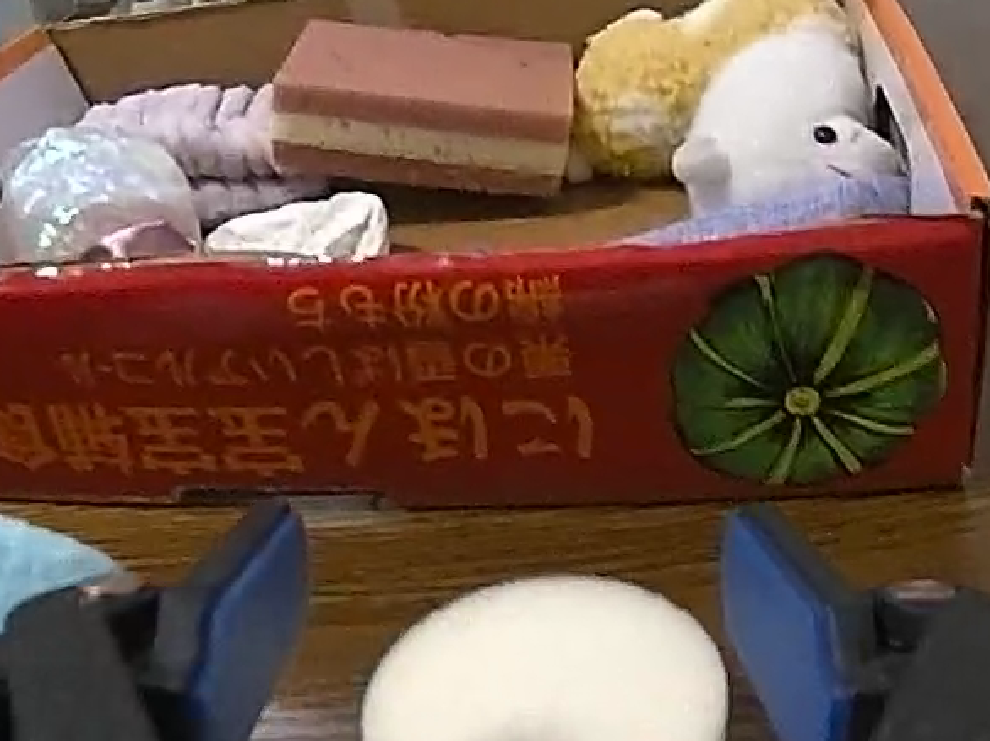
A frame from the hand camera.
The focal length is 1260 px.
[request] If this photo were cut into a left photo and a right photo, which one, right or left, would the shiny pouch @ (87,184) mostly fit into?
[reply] Left.
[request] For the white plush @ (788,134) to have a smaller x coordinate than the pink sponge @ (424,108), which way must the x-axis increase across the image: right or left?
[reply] Left.
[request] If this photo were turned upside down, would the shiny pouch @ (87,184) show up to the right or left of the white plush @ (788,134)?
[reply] Right.
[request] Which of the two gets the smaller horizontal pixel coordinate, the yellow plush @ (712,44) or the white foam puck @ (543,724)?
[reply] The white foam puck.
